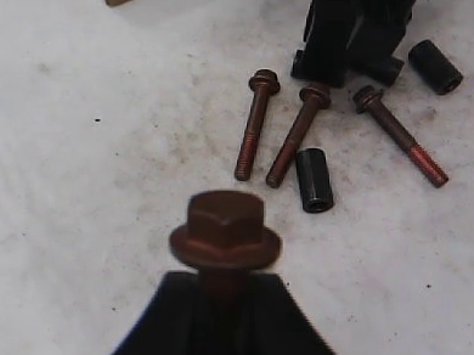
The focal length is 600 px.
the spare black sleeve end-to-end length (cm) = 3.7
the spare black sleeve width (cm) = 1.8
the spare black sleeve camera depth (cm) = 33.6
